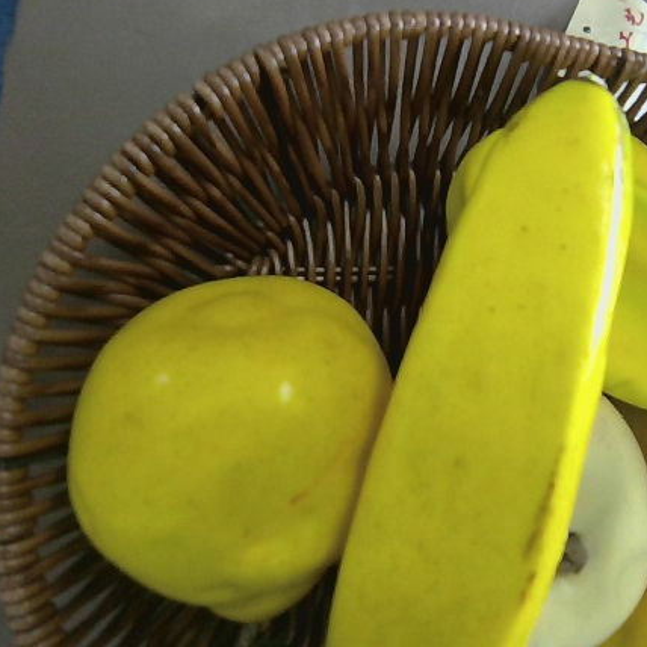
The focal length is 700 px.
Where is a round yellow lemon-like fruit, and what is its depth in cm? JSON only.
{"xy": [232, 405], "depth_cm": 13.1}
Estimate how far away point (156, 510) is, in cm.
12.8
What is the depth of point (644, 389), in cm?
18.7
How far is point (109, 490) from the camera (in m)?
0.13
